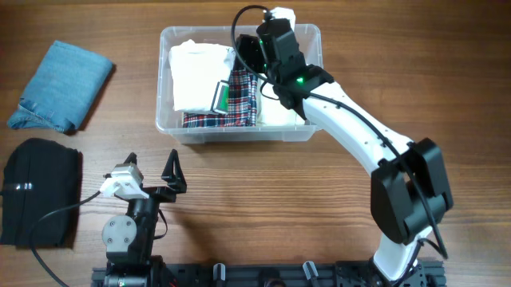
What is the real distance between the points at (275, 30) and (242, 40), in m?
0.135
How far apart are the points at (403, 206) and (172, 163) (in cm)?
43.3
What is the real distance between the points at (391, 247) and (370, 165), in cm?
17.8
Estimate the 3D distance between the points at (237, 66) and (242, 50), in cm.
3.8
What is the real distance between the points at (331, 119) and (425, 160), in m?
0.144
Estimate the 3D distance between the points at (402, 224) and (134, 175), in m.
0.537
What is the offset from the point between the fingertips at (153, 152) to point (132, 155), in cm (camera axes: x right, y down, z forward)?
-4.8, 0.5, 0.9
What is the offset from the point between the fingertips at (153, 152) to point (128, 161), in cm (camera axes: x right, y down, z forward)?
-5.0, 1.8, -0.3
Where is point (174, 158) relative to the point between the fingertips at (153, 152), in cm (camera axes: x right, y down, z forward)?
4.9, 1.0, -2.7
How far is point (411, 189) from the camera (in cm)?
49.8
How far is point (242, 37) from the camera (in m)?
0.724
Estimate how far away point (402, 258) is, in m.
0.585
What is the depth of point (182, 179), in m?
0.729
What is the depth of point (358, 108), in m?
0.538
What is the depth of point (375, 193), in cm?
47.7
